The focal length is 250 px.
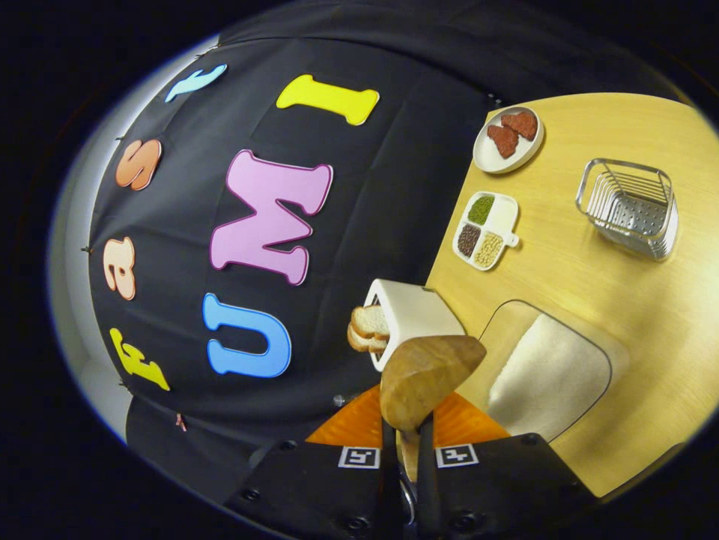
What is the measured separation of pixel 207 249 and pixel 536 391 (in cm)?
82.3

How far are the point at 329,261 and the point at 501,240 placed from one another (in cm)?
45.0

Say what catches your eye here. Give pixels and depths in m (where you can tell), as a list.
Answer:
- silver wire chopstick holder [630, 206]
- bowl [430, 375]: 0.084 m

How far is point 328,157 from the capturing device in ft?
1.99

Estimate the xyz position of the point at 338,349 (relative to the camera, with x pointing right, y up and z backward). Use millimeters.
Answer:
(-75, -282, -721)

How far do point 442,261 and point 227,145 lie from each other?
0.74 meters

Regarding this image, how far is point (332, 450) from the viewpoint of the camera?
6.5cm

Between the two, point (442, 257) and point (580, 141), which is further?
point (442, 257)

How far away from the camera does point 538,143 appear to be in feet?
0.92

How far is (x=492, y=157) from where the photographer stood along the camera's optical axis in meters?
0.42

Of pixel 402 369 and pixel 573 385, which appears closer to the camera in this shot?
pixel 402 369

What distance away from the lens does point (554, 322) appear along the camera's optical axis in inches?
9.34

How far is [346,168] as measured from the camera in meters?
0.62

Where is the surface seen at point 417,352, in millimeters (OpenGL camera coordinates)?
(23, -39, -92)

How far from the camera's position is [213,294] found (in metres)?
0.62

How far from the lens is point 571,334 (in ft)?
0.68

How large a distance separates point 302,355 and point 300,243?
0.39 metres

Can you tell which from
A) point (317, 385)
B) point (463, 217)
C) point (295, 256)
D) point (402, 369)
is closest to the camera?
point (402, 369)
